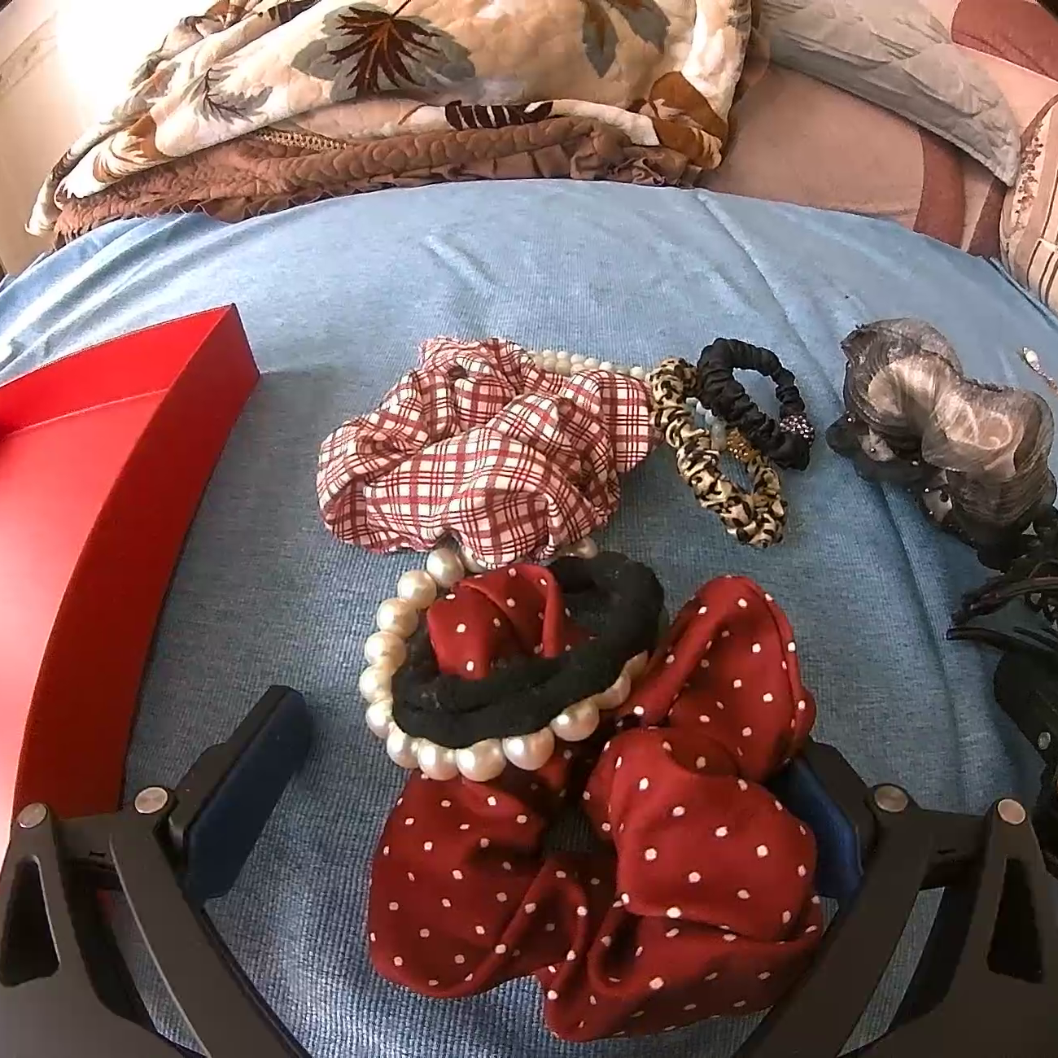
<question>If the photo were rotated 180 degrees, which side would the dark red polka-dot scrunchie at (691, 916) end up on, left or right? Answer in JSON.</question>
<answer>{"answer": "left"}</answer>
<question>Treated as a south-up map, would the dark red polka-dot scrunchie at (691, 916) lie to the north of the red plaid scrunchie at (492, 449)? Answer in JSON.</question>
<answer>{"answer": "yes"}</answer>
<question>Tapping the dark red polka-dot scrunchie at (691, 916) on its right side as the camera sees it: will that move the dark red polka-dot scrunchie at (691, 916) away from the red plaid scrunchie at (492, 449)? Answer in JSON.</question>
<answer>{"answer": "no"}</answer>
